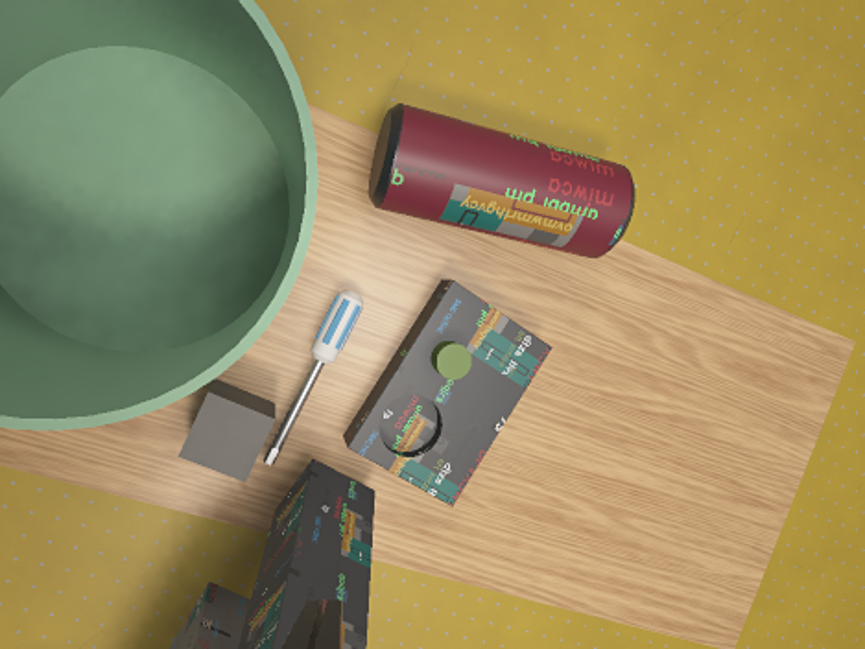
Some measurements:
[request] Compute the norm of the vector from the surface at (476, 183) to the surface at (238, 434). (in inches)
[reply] 6.7
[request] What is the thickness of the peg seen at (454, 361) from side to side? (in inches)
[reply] 0.8
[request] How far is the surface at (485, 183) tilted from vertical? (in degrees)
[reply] 77
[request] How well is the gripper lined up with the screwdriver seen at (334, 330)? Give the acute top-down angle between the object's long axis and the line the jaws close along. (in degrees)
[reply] 63
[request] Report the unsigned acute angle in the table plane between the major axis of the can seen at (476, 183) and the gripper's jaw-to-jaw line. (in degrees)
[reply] 12
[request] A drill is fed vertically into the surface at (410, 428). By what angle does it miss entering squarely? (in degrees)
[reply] 0
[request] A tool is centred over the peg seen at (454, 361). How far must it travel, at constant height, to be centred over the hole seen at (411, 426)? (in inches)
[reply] 1.7
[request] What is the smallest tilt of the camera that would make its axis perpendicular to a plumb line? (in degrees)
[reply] 74
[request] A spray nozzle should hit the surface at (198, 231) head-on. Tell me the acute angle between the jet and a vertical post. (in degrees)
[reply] 0
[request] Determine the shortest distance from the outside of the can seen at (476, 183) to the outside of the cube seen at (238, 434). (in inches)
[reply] 4.7
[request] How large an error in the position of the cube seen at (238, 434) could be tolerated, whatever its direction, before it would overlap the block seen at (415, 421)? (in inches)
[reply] 1.7
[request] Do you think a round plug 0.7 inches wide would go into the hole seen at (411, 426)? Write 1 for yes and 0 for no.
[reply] 1
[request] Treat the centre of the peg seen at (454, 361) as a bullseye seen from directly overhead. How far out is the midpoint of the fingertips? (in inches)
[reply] 3.3
